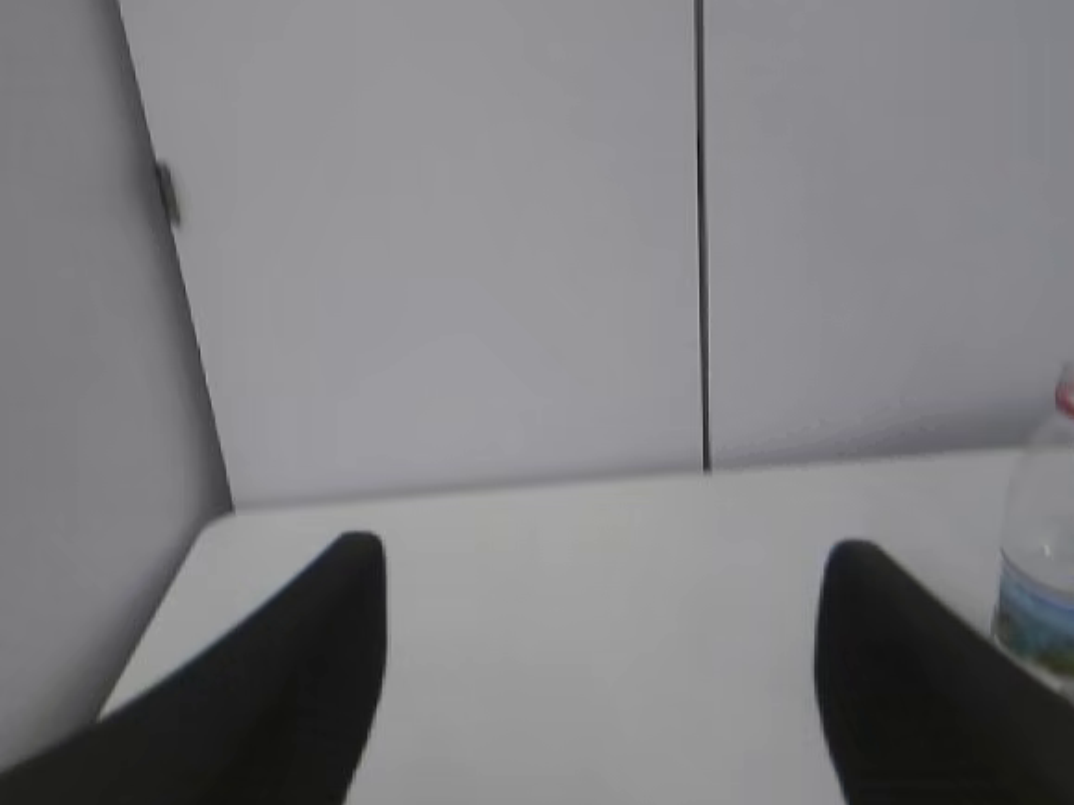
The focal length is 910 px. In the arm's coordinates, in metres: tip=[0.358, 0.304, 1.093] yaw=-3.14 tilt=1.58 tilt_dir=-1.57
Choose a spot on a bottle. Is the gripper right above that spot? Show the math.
Bottle: pixel (1073, 553)
Where the gripper would land: below the picture
Offset right in the picture ≈ 0.197 m
Offset up in the picture ≈ 0.259 m
Picture right, in the arm's axes = (cos(yaw), sin(yaw)) = (cos(-3.14), sin(-3.14)) = (-1.000, -0.002)
Picture up, in the arm's axes = (-sin(yaw), cos(yaw)) = (0.002, -1.000)
Move = offset right × picture right + offset up × picture up = 0.197 × (-1.000, -0.002) + 0.259 × (0.002, -1.000) = (-0.196, -0.259) m
New position = tip + move = (0.358, 0.304) + (-0.196, -0.259) = (0.162, 0.045) m
Length of the move = √((-0.196)² + (-0.259)²) = 0.325 m
Lined up (within 0.02 m)? 0.325 ≥ 0.02, so no
